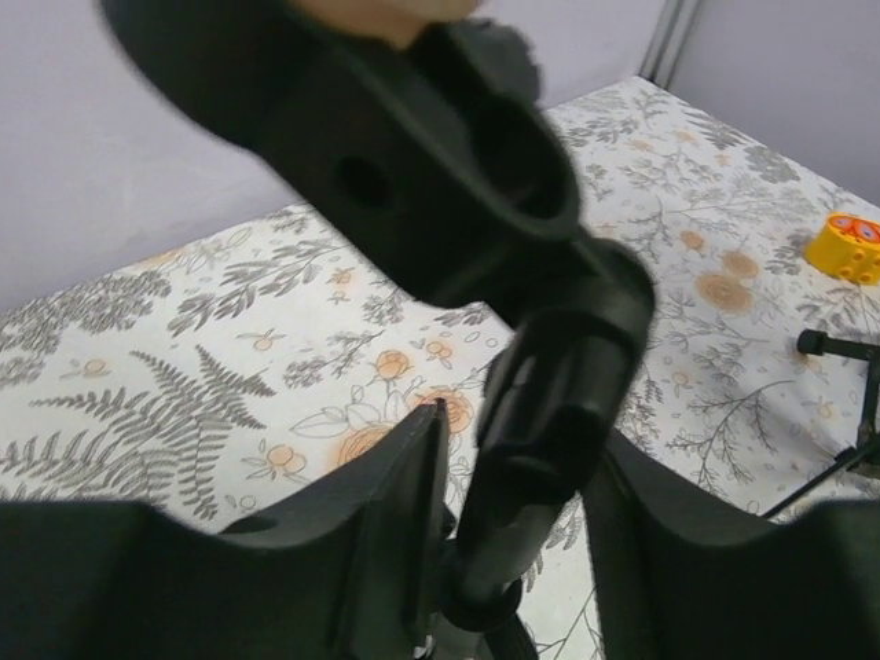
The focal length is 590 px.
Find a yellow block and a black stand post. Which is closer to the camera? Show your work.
Yellow block: pixel (857, 246), depth ~ 42.7 cm
Black stand post: pixel (538, 428), depth ~ 6.8 cm
Depths: 6.8 < 42.7
Answer: black stand post
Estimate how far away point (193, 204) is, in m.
0.33
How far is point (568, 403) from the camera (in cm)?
6.6
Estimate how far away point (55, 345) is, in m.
0.28
